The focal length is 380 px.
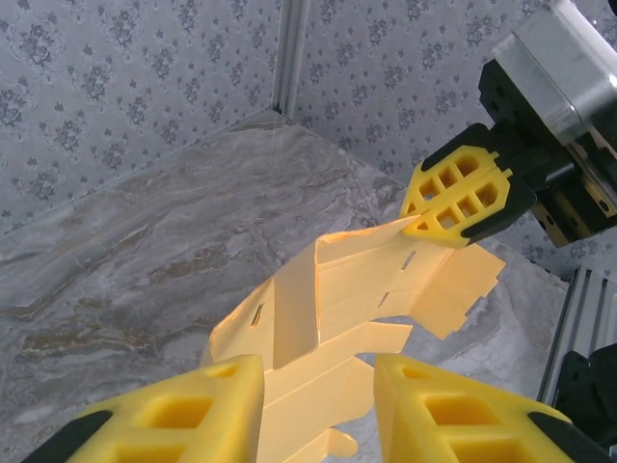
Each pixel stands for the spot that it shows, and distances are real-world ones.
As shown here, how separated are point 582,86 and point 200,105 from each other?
0.707 meters

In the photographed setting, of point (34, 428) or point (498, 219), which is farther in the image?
point (34, 428)

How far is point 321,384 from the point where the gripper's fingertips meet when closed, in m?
0.240

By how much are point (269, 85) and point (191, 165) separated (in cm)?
29.9

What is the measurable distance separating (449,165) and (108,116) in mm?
570

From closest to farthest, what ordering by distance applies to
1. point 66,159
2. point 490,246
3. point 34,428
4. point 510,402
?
point 510,402 → point 34,428 → point 66,159 → point 490,246

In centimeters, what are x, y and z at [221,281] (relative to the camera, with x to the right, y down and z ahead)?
(-13.3, 7.1, 54.7)

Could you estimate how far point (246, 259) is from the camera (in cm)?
58.1

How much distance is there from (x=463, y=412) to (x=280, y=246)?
1.795 ft

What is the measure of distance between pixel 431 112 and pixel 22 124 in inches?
26.13

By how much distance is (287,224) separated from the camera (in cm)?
64.6

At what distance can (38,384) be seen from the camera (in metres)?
0.415

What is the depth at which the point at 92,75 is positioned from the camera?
534 millimetres

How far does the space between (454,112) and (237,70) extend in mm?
434

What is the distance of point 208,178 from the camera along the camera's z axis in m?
0.688

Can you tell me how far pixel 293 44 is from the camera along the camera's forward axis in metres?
0.819

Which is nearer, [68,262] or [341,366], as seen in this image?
[341,366]

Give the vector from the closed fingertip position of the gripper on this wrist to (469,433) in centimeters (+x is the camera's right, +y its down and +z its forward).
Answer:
(2.2, -0.4, -3.6)

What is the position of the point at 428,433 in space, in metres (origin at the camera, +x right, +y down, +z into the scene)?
(0.017, 0.031, 0.057)

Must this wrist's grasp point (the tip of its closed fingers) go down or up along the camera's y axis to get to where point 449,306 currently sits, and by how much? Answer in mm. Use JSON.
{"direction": "down", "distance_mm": 28}

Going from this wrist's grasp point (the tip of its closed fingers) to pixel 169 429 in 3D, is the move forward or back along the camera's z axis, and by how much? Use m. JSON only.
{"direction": "back", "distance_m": 0.035}

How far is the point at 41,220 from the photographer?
1.843 ft

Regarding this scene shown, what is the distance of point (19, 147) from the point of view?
0.506m

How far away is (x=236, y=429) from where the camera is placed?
64 mm

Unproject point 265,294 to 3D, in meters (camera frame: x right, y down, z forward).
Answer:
(-0.020, 0.027, 0.163)

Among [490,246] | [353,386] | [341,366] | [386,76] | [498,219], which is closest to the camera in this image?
[498,219]

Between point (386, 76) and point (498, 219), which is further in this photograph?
point (386, 76)
